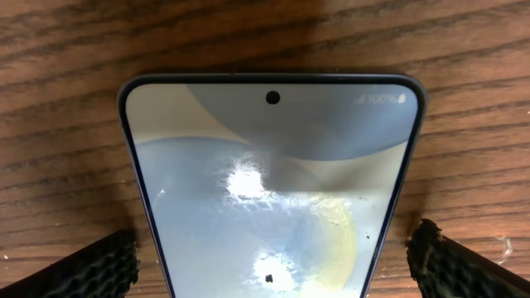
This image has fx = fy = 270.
Q: Say the depth of the phone at (273, 173). Give it in inches. No need to be exact.
A: The distance between the lens and the phone at (273, 173) is 3 inches.
Q: Using the camera on the wrist, should the hand be nudged up or down to point right at the phone at (273, 173)?
A: To aim directly at the phone at (273, 173), the end effector must shift, in its own camera frame, up.
